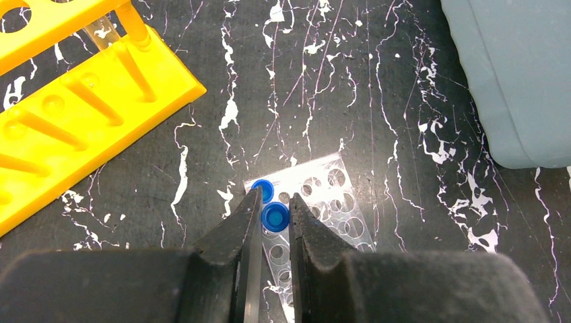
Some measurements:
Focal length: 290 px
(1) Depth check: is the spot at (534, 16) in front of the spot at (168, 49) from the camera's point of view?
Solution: Yes.
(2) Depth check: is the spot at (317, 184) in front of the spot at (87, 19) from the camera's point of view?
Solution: No.
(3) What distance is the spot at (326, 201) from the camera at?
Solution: It's 24.0cm away.
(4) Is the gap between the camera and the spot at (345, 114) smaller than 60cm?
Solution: Yes.
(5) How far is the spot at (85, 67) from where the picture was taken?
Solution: 23.3cm or so.
